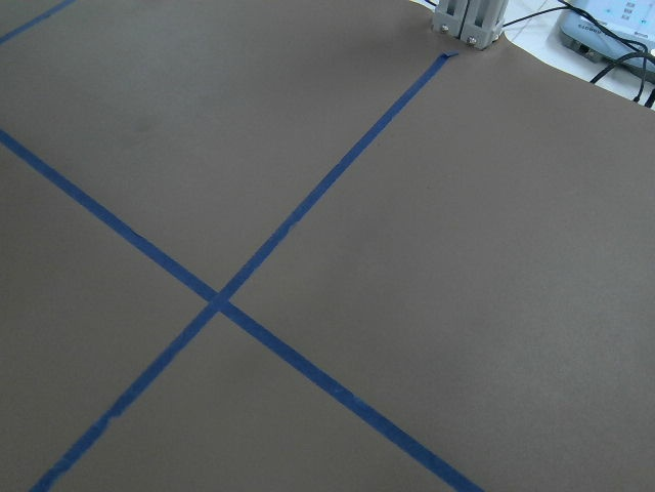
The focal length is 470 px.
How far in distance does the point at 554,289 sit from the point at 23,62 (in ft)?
1.81

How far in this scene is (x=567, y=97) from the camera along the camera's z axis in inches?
18.22

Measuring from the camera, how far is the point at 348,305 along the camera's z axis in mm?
349

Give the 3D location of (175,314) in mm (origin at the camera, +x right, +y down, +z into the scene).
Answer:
(-112, 51, 345)

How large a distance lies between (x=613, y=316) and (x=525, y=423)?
11.0 cm

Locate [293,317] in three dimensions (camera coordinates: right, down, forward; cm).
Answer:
(-2.6, 5.3, 34.5)

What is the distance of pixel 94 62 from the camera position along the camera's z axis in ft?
1.60

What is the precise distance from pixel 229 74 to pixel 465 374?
0.36m

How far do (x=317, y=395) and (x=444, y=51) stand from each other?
0.37 metres

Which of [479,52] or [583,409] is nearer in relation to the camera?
[583,409]

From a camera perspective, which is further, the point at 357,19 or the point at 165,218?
the point at 357,19

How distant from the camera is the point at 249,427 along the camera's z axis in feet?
1.00

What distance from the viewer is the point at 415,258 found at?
370 mm

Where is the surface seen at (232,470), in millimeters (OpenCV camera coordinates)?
(-59, 140, 292)

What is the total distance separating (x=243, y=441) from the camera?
30.1 centimetres

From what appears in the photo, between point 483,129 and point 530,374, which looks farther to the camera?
point 483,129

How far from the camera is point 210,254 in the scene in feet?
1.22

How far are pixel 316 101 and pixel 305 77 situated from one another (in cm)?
3.7

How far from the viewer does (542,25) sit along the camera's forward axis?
26.85 inches

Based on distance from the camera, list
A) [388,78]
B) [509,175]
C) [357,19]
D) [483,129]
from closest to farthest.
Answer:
[509,175] → [483,129] → [388,78] → [357,19]

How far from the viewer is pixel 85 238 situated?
37.9 cm

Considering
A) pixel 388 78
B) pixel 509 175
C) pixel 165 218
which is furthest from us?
pixel 388 78

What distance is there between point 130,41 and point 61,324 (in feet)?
1.05
